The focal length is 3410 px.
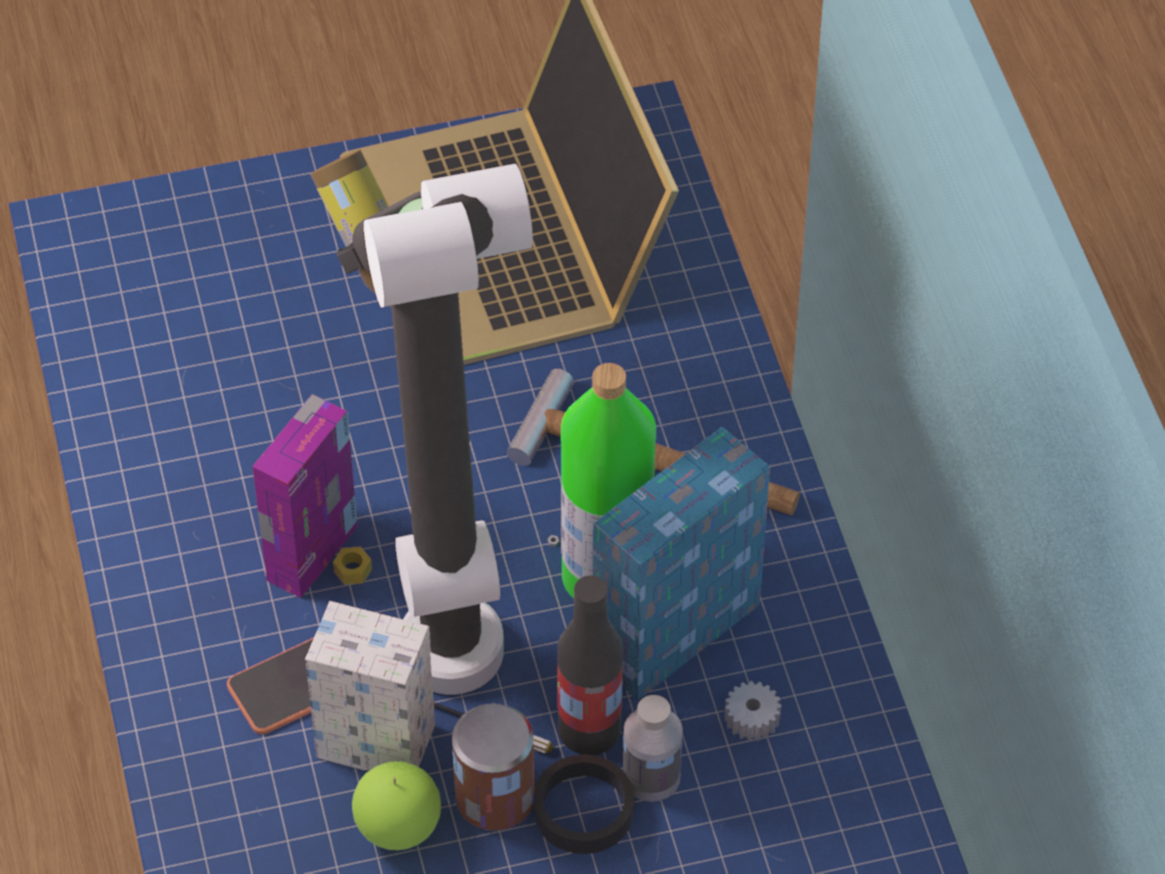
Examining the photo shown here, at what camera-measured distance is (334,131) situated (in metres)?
4.839

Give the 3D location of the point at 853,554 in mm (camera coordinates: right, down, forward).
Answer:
(328, 141, 4125)

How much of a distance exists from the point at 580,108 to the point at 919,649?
767 mm

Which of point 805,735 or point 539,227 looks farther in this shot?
point 539,227

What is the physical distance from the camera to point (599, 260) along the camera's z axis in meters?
3.558

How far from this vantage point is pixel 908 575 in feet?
12.720

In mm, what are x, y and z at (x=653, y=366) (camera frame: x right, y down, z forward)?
(73, -72, 3515)

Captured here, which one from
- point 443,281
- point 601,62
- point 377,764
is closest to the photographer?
point 443,281

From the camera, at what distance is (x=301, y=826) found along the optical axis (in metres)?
3.179

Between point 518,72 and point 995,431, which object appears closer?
point 995,431

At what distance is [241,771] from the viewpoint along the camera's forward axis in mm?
3215

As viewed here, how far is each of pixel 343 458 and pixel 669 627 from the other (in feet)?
1.169

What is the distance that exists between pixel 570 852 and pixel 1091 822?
540 millimetres

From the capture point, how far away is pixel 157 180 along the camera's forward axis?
3.670 meters

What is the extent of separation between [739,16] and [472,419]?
1655mm

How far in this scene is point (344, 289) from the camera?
11.735 ft

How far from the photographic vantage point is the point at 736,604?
3.292 m
